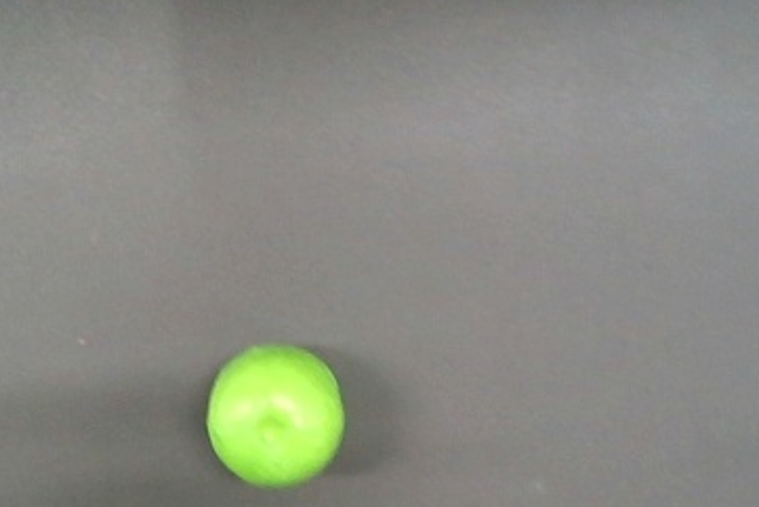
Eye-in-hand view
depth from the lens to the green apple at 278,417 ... 42.8 centimeters
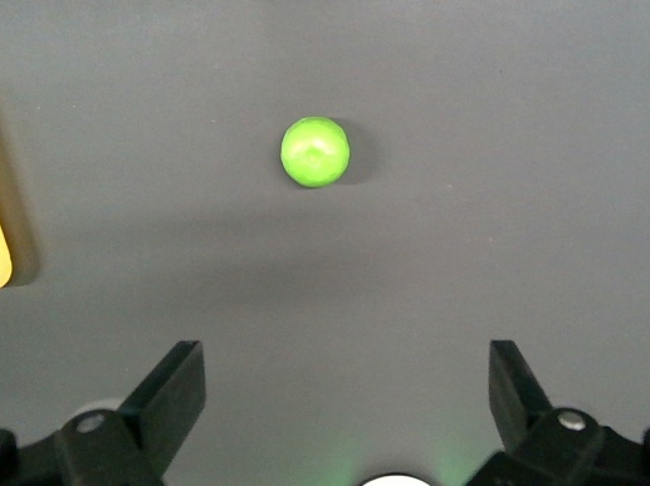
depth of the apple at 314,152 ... 51.4 centimeters
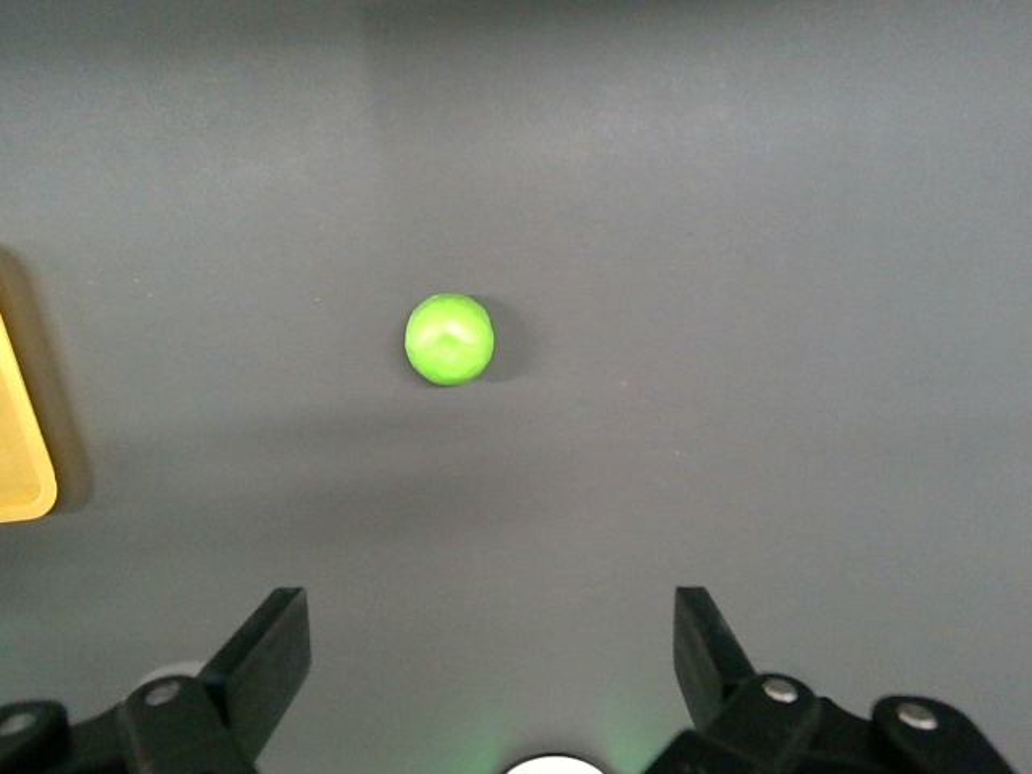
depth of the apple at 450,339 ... 50.8 centimeters
